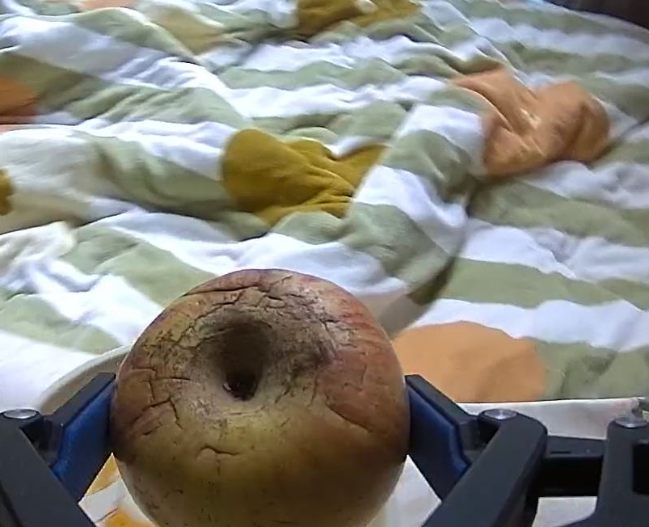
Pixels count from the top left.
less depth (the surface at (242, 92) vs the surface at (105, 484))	the surface at (105, 484)
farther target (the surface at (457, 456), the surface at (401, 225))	the surface at (401, 225)
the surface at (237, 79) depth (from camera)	0.865 m
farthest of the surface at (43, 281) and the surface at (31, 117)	the surface at (31, 117)
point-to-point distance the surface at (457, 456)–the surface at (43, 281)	0.599 m
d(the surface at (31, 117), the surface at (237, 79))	0.310 m
